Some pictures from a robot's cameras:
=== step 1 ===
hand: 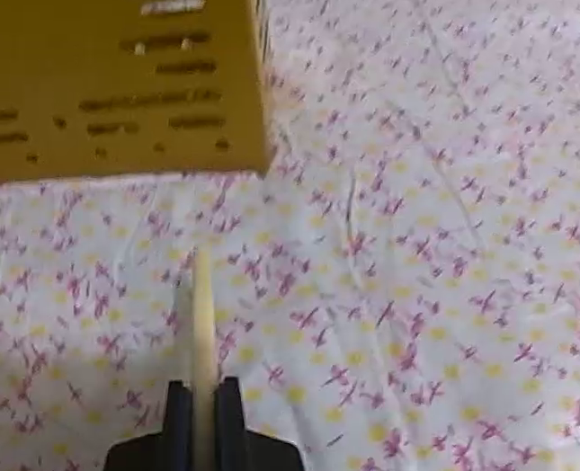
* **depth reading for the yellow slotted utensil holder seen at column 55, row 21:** 149 millimeters
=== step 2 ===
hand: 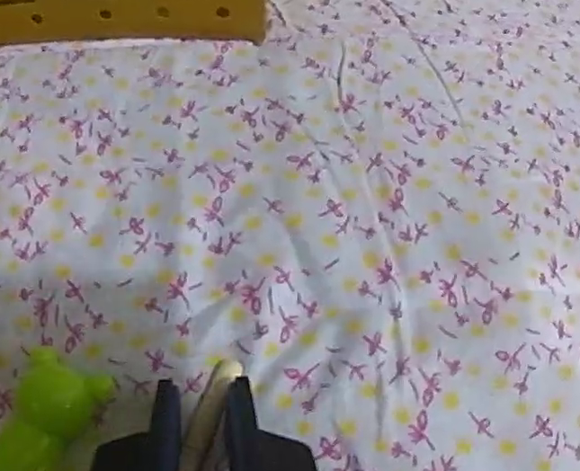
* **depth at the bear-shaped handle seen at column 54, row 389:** 110 millimeters
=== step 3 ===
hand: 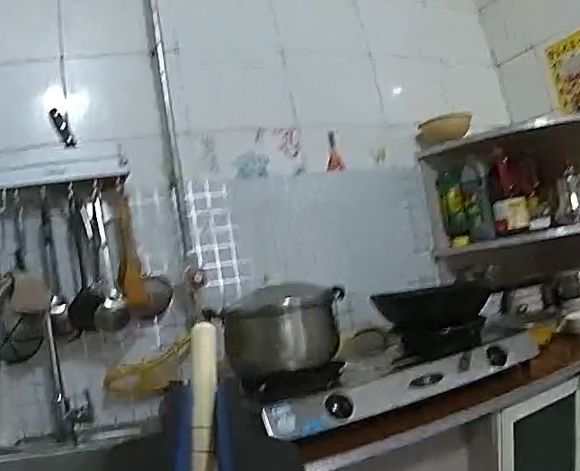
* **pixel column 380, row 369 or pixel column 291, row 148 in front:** Pixel column 380, row 369
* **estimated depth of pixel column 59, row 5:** 1351 millimeters
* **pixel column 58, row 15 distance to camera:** 1346 millimeters
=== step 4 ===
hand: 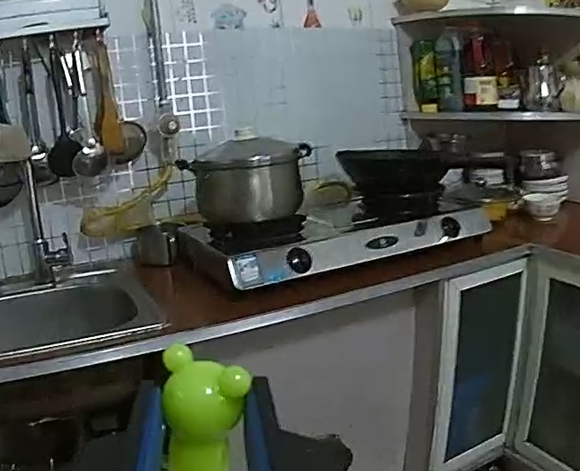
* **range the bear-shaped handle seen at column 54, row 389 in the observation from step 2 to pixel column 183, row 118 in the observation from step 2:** 97 millimeters
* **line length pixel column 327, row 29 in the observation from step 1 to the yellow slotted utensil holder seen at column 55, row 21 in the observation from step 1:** 143 millimeters
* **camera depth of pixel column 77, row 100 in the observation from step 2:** 175 millimeters
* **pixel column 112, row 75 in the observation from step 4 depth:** 1316 millimeters
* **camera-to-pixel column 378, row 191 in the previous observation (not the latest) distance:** 1682 millimeters
